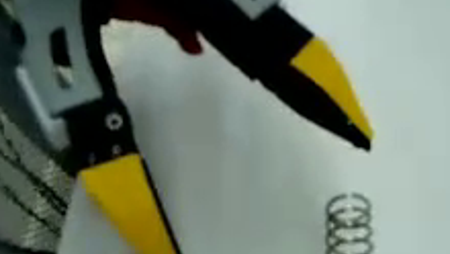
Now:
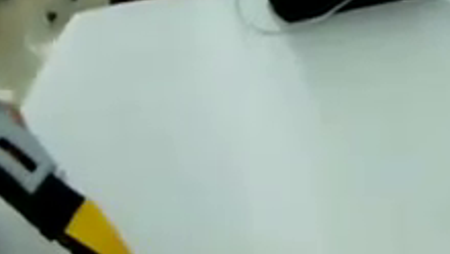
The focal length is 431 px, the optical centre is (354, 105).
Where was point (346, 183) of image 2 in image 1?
out of view
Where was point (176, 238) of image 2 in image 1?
[349, 48]
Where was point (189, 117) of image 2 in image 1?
out of view
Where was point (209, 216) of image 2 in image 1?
[376, 36]
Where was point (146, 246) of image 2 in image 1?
hidden
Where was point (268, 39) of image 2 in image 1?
out of view
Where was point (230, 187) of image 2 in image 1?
[391, 19]
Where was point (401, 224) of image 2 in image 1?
out of view
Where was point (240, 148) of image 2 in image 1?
out of view
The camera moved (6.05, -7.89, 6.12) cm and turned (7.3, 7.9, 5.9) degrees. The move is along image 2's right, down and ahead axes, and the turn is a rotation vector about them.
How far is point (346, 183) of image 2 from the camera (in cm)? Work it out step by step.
Same point in image 1: out of view, so can't triangulate
Depth by eye ≈ 28.4 cm
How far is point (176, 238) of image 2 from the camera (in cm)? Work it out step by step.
Same point in image 1: (349, 48)
Lens distortion: too large to triangulate
Depth by eye ≈ 23.6 cm
